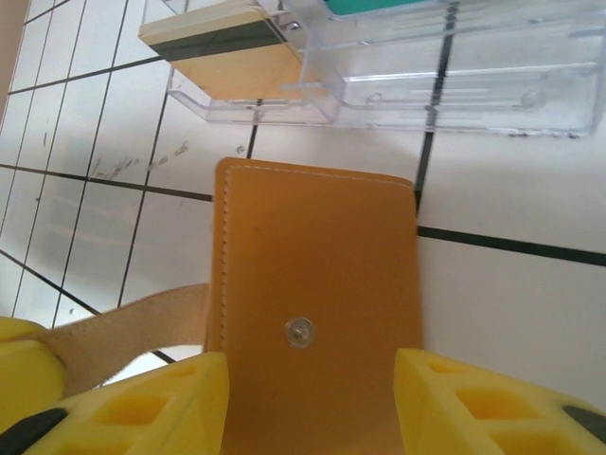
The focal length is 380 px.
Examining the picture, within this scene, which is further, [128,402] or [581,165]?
[581,165]

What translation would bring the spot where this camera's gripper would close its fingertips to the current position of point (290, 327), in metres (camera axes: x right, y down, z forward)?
(-0.006, -0.006, 0.018)

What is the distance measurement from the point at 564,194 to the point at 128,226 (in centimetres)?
26.3

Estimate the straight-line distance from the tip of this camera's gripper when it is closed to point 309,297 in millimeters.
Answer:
26

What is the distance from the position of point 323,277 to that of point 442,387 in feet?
0.180

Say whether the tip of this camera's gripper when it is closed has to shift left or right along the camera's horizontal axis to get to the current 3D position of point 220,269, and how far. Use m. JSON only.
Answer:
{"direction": "left", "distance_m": 0.025}

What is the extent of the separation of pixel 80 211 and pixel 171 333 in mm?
272

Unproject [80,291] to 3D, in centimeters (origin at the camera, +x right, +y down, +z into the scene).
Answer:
(-18.1, 4.9, 30.3)

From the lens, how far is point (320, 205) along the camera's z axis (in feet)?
0.401

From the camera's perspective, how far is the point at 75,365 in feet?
0.304

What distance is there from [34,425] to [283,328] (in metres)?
0.063

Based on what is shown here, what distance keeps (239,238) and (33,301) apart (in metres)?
0.353

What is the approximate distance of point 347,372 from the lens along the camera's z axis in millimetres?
116

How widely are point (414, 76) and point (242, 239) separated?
0.336 ft

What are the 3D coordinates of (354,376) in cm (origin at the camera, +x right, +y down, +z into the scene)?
(1.6, 4.5, 11.7)

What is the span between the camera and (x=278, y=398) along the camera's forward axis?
0.347 feet

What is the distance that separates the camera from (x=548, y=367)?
114 mm

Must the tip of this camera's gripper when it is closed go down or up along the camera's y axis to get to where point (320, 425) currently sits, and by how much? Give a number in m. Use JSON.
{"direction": "down", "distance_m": 0.022}

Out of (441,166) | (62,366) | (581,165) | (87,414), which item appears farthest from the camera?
(441,166)

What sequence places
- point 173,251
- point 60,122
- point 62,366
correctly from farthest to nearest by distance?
point 60,122, point 173,251, point 62,366

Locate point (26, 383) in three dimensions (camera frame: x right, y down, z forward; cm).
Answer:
(-6.2, 3.4, 8.3)

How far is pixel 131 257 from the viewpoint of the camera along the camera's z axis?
26.5 centimetres

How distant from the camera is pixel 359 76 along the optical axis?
17.0cm

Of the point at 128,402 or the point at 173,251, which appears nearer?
the point at 128,402

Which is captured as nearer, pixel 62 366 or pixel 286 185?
pixel 62 366

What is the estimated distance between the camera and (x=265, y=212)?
0.114m

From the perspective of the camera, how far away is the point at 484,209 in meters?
0.132
